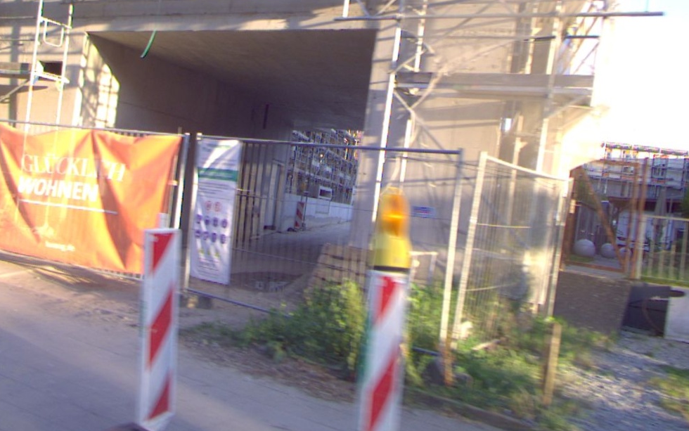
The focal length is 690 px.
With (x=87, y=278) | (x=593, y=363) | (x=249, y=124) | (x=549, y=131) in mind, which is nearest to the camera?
(x=593, y=363)

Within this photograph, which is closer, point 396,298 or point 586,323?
point 396,298

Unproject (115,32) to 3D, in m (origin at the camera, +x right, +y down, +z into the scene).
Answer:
(-4.60, -3.54, 13.54)

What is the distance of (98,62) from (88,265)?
7.06 meters

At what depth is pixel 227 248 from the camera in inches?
308

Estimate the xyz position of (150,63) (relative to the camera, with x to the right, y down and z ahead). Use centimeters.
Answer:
(-451, -338, 1564)

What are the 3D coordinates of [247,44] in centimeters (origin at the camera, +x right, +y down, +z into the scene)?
(-186, -314, 1304)

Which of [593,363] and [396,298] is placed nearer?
[396,298]

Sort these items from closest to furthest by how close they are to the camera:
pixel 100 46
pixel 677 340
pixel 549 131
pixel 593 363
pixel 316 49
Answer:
1. pixel 593 363
2. pixel 549 131
3. pixel 677 340
4. pixel 316 49
5. pixel 100 46

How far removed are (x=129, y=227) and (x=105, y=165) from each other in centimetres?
89

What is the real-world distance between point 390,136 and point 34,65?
7402 mm

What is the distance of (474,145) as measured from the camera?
9986 millimetres

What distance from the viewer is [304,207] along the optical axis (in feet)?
93.2

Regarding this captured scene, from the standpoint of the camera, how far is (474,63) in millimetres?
9359

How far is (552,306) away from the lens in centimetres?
929

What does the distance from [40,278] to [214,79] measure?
377 inches

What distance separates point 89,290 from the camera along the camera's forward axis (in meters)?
8.85

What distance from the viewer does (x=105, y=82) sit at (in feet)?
47.8

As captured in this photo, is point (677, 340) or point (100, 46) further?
point (100, 46)

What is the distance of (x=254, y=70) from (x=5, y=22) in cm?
580

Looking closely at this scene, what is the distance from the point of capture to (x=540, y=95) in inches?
347

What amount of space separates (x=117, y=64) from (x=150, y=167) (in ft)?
24.2

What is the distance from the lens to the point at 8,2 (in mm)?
15193
